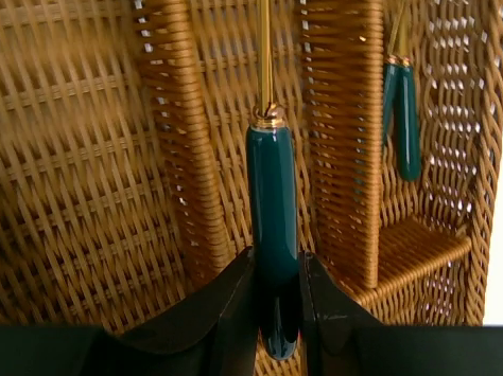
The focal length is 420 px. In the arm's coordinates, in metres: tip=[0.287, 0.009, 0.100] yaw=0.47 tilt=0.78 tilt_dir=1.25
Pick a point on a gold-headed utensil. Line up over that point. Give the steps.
Gold-headed utensil: at (271, 197)
Spot straight below the gripper: (233, 227)
Error right in the image ≈ -0.018 m, ignoring height (the point only appears right of the landing spot because of the viewpoint)
Error up in the image ≈ 0.034 m
Image right, in the arm's axes = (cos(yaw), sin(yaw)) = (cos(0.47), sin(0.47)) = (0.892, 0.453)
Image up, in the arm's axes = (-sin(yaw), cos(yaw)) = (-0.453, 0.892)
Move = error right × image right + error up × image up = -0.018 × (0.892, 0.453) + 0.034 × (-0.453, 0.892) = (-0.031, 0.022) m
New position = tip + move = (0.287, 0.009) + (-0.031, 0.022) = (0.256, 0.031) m
Length of the move = √((-0.031)² + 0.022²) = 0.038 m
Lined up before moving (within 0.02 m)? 0.038 ≥ 0.02, so no
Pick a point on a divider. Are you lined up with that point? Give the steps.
Divider: at (183, 165)
Spot straight below the gripper: (233, 227)
Error right in the image ≈ -0.015 m
Error up in the image ≈ 0.026 m
Image right, in the arm's axes = (cos(yaw), sin(yaw)) = (cos(0.47), sin(0.47)) = (0.892, 0.453)
Image up, in the arm's axes = (-sin(yaw), cos(yaw)) = (-0.453, 0.892)
Move = error right × image right + error up × image up = -0.015 × (0.892, 0.453) + 0.026 × (-0.453, 0.892) = (-0.025, 0.016) m
New position = tip + move = (0.287, 0.009) + (-0.025, 0.016) = (0.262, 0.025) m
Length of the move = √((-0.025)² + 0.016²) = 0.030 m
Lined up (within 0.02 m)? 0.030 ≥ 0.02, so no
